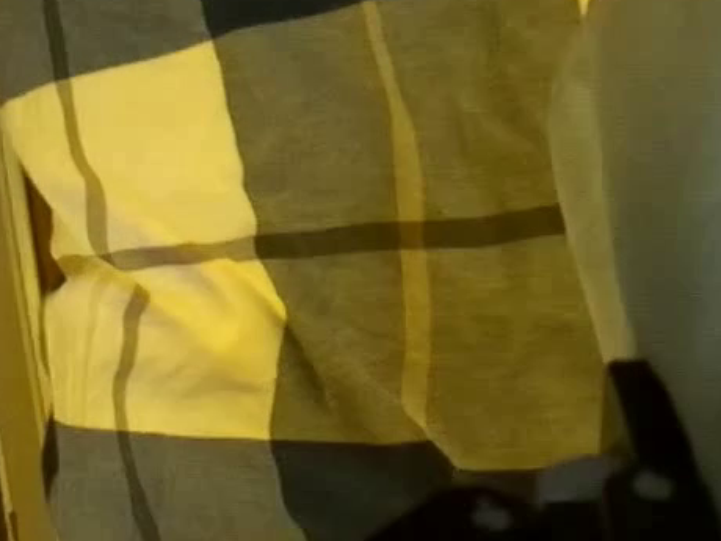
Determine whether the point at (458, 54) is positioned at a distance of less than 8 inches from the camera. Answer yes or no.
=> no
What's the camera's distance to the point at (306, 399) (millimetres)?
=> 417 millimetres
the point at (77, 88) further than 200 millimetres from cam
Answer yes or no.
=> yes
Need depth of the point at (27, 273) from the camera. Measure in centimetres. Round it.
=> 174 centimetres
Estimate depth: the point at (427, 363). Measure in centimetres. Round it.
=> 38 centimetres
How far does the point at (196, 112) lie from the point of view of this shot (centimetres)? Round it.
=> 43 centimetres
